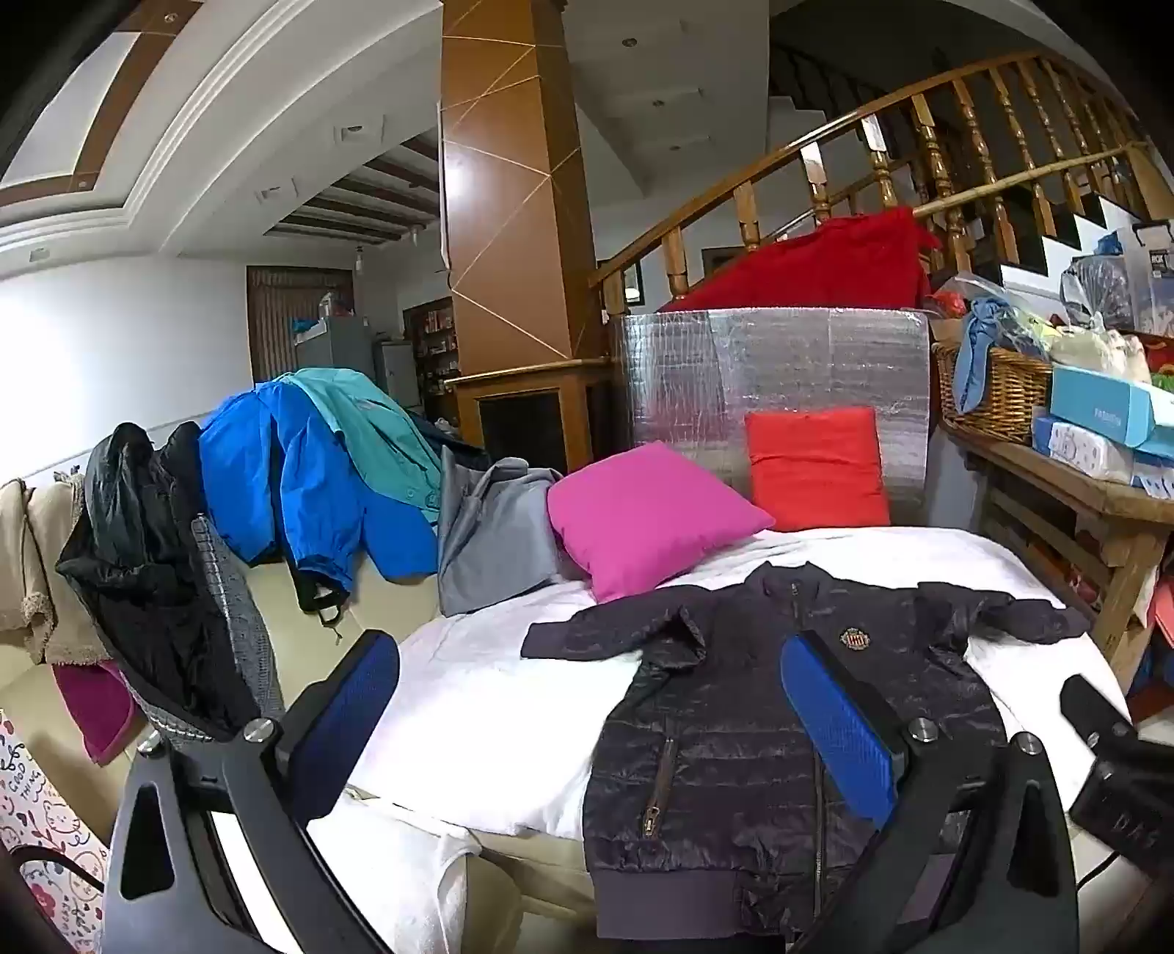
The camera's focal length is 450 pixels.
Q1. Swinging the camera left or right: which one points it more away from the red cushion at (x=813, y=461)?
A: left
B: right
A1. A

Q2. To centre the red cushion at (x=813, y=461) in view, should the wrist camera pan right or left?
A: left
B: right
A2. B

